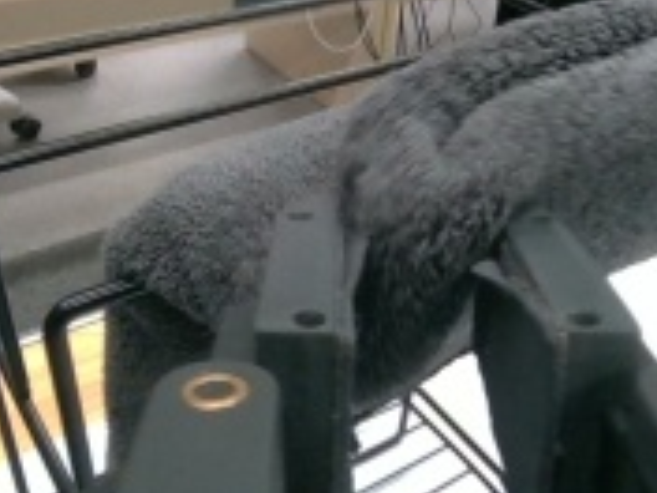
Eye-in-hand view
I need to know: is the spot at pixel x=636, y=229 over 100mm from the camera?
yes

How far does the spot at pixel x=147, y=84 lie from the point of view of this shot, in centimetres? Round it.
207cm

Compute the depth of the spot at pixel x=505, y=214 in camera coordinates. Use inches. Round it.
4in

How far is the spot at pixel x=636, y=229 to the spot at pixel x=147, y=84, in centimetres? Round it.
205cm

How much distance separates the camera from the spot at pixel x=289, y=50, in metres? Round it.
2.07m

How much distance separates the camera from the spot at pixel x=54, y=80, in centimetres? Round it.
205cm

